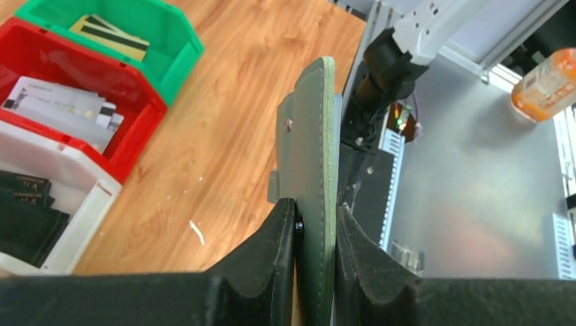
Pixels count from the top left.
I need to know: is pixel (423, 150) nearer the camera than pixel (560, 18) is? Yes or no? Yes
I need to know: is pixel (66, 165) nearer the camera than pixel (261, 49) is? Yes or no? Yes
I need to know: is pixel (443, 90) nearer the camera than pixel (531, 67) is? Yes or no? Yes
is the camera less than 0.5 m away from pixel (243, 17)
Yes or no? No
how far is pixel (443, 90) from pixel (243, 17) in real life approx 0.421 m
